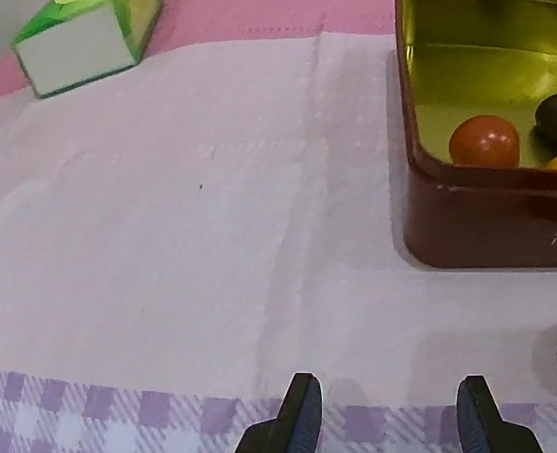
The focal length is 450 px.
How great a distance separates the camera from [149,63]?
0.31m

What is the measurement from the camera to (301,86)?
9.97 inches

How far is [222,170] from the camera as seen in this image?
0.22 metres

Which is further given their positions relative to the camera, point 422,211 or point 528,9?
point 528,9

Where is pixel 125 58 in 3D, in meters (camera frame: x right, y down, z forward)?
(-0.123, -0.128, 0.311)

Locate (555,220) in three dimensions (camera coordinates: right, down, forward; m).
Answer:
(0.093, -0.004, 0.130)

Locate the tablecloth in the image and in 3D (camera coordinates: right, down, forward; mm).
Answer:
(132, 230), at (-71, 1, 204)

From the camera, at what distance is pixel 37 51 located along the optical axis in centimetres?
29.3

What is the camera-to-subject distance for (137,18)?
31.7cm

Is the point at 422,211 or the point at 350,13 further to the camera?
the point at 350,13

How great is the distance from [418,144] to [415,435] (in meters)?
0.09

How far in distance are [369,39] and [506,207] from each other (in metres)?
0.19

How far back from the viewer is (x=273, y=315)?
162 millimetres

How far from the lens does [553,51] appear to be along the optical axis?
9.56 inches

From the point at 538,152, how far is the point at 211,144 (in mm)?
168

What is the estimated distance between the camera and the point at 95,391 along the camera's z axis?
155 millimetres

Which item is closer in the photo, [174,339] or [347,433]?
[347,433]

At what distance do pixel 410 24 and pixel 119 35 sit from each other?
208 mm
